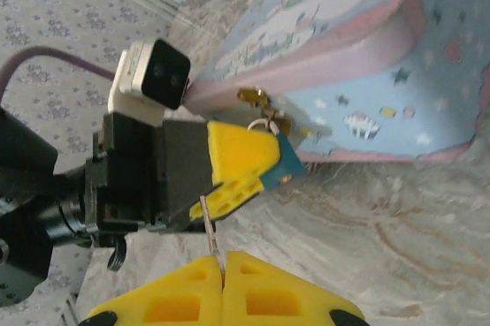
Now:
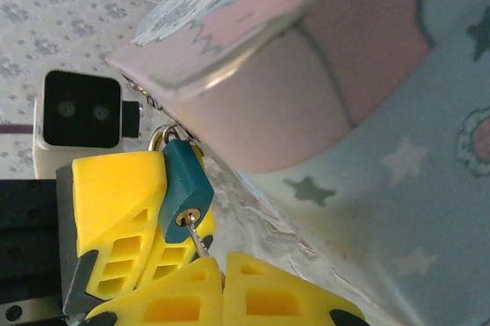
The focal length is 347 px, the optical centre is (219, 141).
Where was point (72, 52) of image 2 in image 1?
[80, 39]
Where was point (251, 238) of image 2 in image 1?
hidden
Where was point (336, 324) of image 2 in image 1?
on the gripper
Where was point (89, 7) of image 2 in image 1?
[106, 5]
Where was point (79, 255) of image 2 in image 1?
moved
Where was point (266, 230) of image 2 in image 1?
hidden
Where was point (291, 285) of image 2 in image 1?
on the gripper
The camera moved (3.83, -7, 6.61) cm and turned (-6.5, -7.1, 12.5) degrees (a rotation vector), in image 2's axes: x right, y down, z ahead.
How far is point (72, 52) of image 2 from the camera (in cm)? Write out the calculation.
In image 1: (80, 39)
Lens distortion: small
Corrected for the turn = (80, 39) rotated by (6.5, 7.1, -12.5) degrees = (101, 29)
Parallax in x = 101 − 72 = 29 px
Pixels from centre = 101 − 219 = -118 px
Depth = (focal length × move right − pixels from centre × move ahead) ÷ parallax = (347 × 3.83 − (-118) × 6.61) ÷ 29 = (1329.01 − (-779.98)) ÷ 29 = 2108.99 ÷ 29 = 72.7 cm
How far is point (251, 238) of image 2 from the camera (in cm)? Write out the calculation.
In image 1: hidden, so can't triangulate
Estimated depth ≈ 28.8 cm
